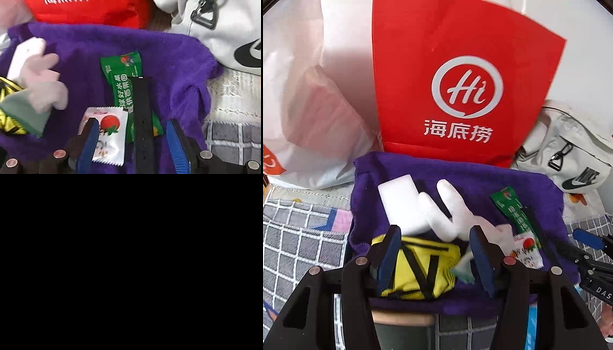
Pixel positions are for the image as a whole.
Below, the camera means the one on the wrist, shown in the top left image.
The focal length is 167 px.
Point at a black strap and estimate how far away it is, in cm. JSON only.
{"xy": [143, 125], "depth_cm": 17.3}
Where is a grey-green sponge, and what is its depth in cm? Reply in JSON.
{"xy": [26, 112], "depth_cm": 16.5}
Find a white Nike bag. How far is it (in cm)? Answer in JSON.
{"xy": [251, 3], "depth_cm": 13.2}
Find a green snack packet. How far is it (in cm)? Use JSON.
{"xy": [121, 79], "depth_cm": 21.4}
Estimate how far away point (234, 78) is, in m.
0.20
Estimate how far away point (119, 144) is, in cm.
16.0
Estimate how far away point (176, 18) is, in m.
0.22
